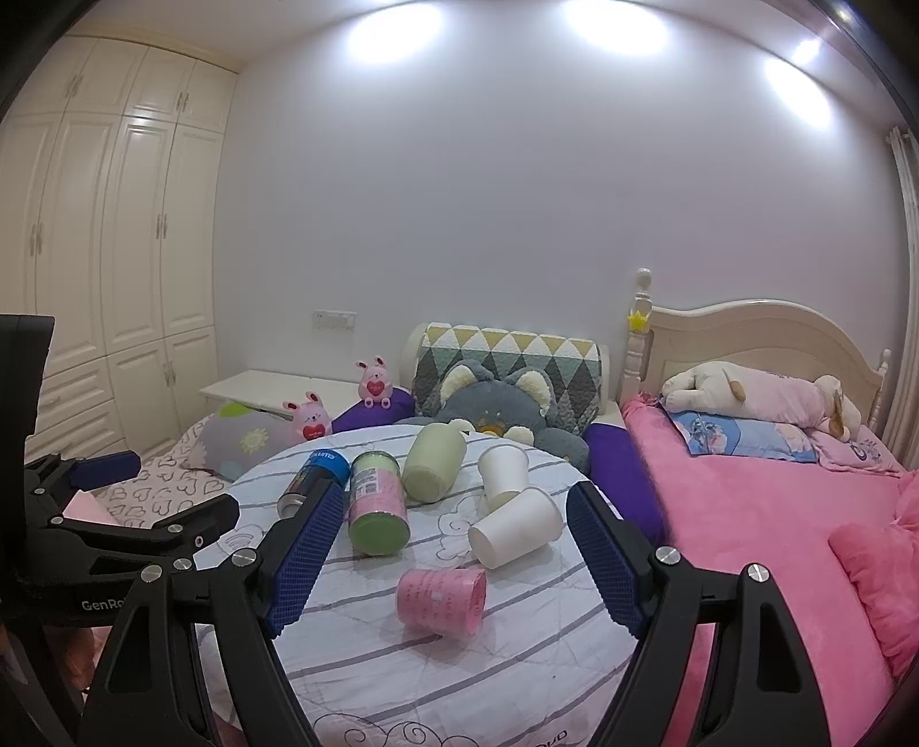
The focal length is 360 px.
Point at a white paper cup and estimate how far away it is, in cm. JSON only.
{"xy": [528, 522], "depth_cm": 34.9}
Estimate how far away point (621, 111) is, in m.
0.944
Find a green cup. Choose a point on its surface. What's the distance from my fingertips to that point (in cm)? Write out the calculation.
Where the fingertips would meet: at (456, 491), depth ≈ 12.9 cm
Green cup: at (438, 450), depth ≈ 48.0 cm
Ahead = object depth - fingertip depth = 48.0 - 12.9 = 35.1 cm
Right of the fingertips ≈ -2.2 cm
Down from the fingertips ≈ 4.0 cm
Straight-line distance = √(ahead² + right² + down²) = √(35.1² + (-2.2)² + 4.0²) = 35.4 cm
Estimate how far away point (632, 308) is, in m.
1.205
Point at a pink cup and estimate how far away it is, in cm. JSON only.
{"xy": [445, 603], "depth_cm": 24.7}
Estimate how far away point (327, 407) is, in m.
1.391
